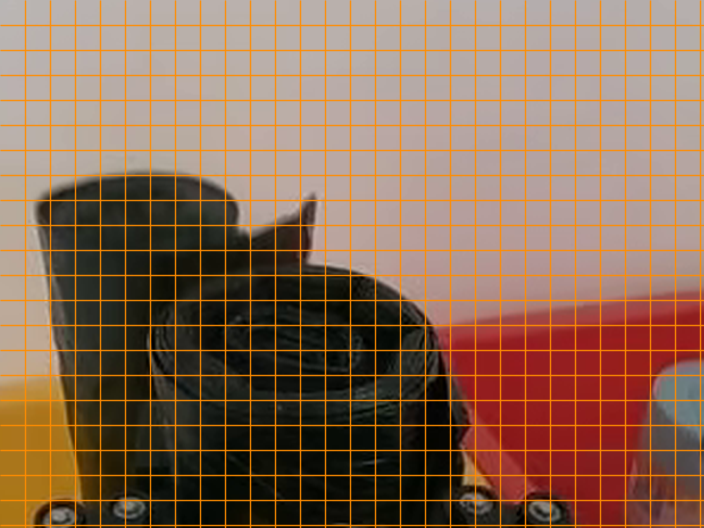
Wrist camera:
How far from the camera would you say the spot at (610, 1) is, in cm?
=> 40.7
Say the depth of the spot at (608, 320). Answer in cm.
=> 42.2
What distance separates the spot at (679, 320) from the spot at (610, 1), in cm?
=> 14.5
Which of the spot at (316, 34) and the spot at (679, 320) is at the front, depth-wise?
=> spot at (316, 34)
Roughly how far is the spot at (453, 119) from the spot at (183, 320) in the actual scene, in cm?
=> 27.1
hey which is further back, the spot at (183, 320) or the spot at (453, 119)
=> spot at (453, 119)
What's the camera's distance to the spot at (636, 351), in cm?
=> 43.4
